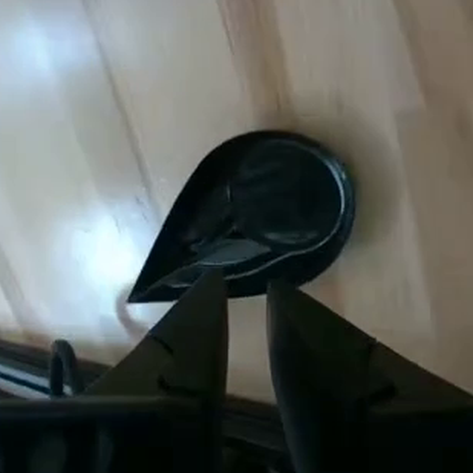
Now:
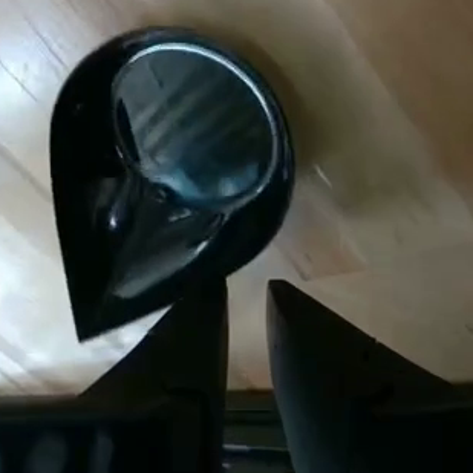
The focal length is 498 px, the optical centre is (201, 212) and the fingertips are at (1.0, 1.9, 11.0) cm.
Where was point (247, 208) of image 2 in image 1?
[297, 257]
